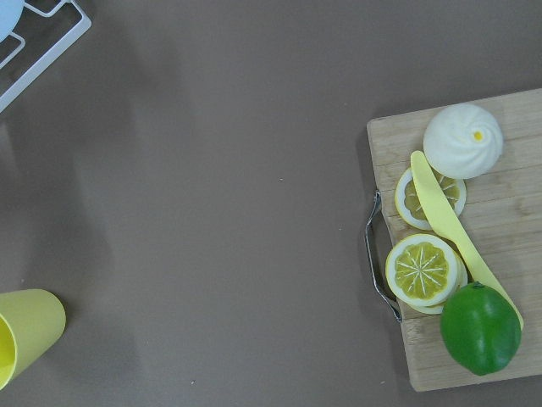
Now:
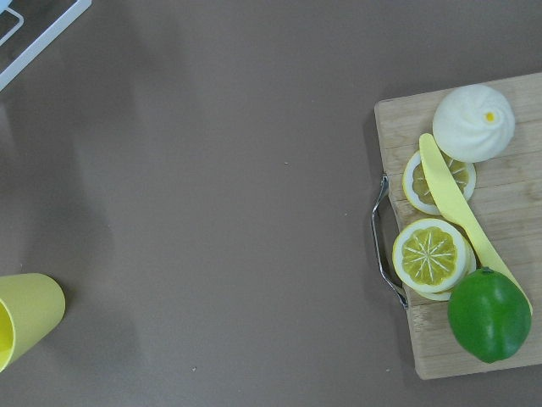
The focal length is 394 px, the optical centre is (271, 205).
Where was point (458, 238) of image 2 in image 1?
[449, 253]
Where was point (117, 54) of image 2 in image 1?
[116, 74]
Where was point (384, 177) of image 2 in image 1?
[377, 193]
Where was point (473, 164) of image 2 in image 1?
[464, 181]
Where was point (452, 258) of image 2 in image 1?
[444, 272]
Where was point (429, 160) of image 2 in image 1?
[420, 177]
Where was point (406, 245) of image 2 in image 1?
[398, 260]
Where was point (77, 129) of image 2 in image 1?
[77, 147]
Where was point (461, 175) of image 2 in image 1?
[451, 191]
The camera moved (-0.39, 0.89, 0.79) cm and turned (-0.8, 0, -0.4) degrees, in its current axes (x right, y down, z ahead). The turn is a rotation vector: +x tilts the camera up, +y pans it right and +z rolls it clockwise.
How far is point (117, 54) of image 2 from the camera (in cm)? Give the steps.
In image 1: (116, 74)
Lens distortion: small
With the camera's turn undone = (116, 74) rotated by (0.8, 0, 0.4) degrees = (116, 67)
Disparity in y = 67 - 54 = 13 px
Pixels from centre = 67 - 205 = -138 px
Depth = (focal length * move down - pixels from centre * move ahead) / disparity = (394 * 0.89 - (-138) * 0.79) / 13 = (350.66 - (-109.02)) / 13 = 459.68 / 13 = 35.4 cm
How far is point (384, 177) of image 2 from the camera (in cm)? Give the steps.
In image 1: (377, 193)
Lens distortion: small
With the camera's turn undone = (377, 193) rotated by (0.8, 0, 0.4) degrees = (377, 188)
Disparity in y = 188 - 177 = 11 px
Pixels from centre = 188 - 205 = -17 px
Depth = (focal length * move down - pixels from centre * move ahead) / disparity = (394 * 0.89 - (-17) * 0.79) / 11 = (350.66 - (-13.43)) / 11 = 364.09 / 11 = 33.1 cm
